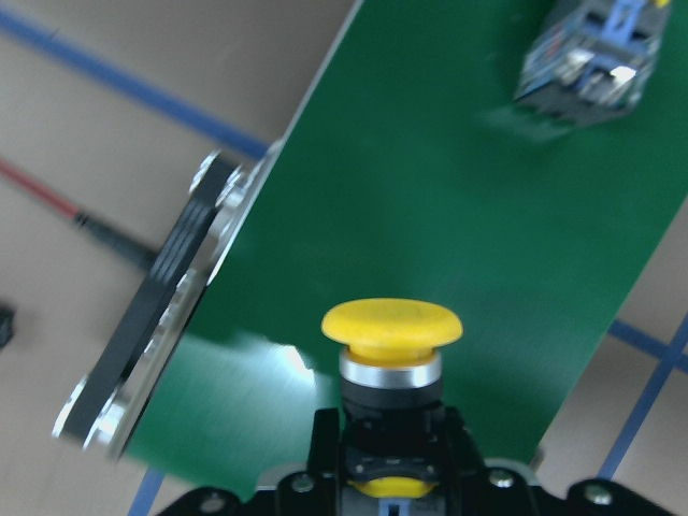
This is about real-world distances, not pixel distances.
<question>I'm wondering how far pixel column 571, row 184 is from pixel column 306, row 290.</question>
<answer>0.109 m</answer>
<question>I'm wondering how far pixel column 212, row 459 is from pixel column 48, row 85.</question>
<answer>0.191 m</answer>
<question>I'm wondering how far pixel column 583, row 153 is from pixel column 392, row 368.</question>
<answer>0.122 m</answer>
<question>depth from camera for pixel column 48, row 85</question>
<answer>0.239 m</answer>
